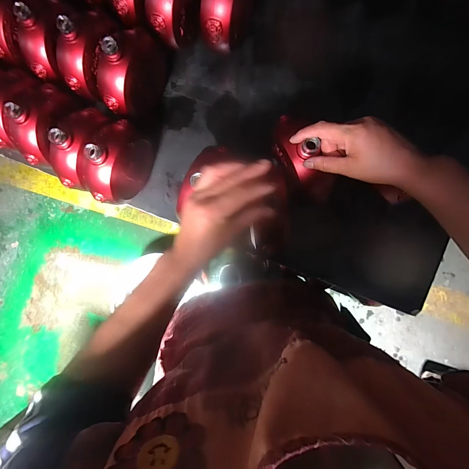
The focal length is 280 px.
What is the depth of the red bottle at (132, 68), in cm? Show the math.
Edge pixels: (133, 29), (134, 118)
Real size ~ 15.4 cm
Size in pixels = sqrt((134 - 133)**2 + (118 - 29)**2) = 89 px
Depth = focal length * real size / size in pixels = 280 * 15.4 / 89 = 48.4 cm
